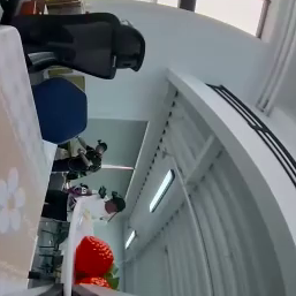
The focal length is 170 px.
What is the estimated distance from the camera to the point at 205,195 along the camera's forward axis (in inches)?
109.69

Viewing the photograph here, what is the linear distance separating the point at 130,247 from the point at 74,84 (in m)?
4.85

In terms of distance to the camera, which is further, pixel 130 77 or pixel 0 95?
pixel 130 77

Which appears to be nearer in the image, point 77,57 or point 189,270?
point 77,57

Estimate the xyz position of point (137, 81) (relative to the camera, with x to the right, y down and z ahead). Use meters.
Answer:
(-0.151, -1.362, 3.768)

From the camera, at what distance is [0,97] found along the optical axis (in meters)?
0.29

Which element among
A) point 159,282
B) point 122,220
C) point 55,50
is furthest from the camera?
point 122,220

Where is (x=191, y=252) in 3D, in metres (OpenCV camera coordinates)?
(0.844, 1.632, 2.719)

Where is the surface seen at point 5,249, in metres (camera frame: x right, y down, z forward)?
(-0.312, 0.225, 0.256)

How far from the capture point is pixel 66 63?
109.4 cm

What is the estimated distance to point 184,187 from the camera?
2997mm

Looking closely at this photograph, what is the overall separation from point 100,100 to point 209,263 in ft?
11.69

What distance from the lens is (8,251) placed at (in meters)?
0.27

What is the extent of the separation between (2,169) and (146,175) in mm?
5362

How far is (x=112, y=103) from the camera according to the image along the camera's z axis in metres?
3.94

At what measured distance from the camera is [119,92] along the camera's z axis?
3821 mm

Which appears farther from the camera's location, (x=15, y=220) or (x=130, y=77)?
(x=130, y=77)

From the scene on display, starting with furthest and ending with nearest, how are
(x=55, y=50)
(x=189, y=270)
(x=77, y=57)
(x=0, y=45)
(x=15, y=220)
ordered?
(x=189, y=270), (x=77, y=57), (x=55, y=50), (x=15, y=220), (x=0, y=45)

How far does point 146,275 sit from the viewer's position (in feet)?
12.60

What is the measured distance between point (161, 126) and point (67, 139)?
3.63 metres

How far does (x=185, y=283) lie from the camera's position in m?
2.52

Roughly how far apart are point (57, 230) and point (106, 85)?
407.6 centimetres

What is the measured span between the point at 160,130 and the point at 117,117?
3.791ft
